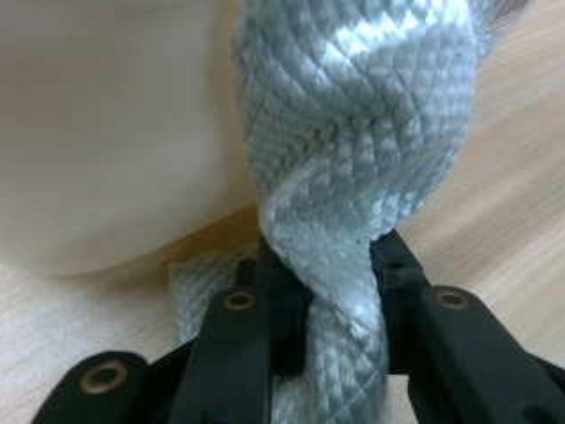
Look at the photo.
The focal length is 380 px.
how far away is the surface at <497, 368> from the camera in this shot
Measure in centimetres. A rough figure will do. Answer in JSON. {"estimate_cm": 5}
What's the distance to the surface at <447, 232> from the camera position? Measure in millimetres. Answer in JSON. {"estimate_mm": 128}
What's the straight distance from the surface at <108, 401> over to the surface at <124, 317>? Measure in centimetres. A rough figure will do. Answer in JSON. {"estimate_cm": 6}
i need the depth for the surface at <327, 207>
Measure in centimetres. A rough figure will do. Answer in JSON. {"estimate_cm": 7}
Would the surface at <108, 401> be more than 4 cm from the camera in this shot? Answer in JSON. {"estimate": true}
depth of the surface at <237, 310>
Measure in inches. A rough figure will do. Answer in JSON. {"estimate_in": 3}
